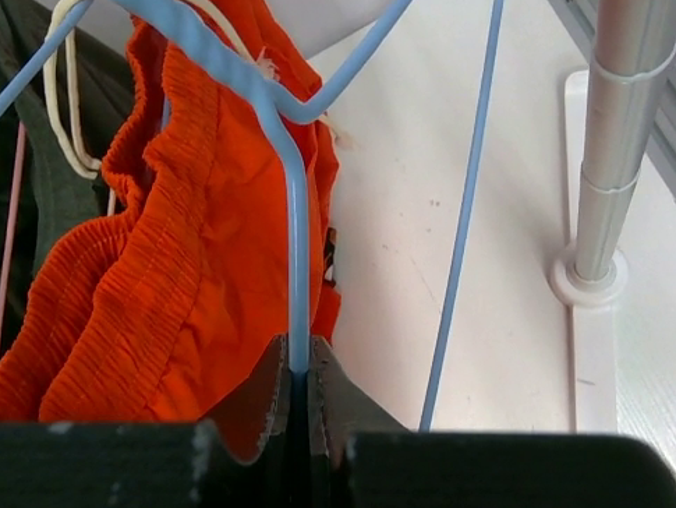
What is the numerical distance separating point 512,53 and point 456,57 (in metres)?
0.052

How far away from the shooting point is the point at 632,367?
44.6 cm

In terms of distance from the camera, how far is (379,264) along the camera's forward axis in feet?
1.763

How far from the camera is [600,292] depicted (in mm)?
460

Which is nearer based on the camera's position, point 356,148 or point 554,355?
point 554,355

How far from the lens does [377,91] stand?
575 millimetres

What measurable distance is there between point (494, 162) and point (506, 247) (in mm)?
82

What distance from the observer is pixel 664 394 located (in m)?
0.437

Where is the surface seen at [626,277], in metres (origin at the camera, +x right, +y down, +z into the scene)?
(0.234, 0.019, 0.456)

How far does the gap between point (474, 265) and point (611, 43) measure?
1.051 feet

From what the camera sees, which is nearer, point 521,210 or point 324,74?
point 521,210

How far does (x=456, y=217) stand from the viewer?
52.2 centimetres

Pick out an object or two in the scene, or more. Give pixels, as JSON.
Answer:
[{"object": "bare blue hanger", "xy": [297, 217]}, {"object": "orange-red shorts", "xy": [186, 272]}, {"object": "pink hanger", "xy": [4, 258]}]

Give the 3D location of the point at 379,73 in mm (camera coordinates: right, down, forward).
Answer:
(43, -188, 578)

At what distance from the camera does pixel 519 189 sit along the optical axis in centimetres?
50.8

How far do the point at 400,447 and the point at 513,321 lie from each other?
0.473 m

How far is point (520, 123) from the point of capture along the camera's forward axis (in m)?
0.519
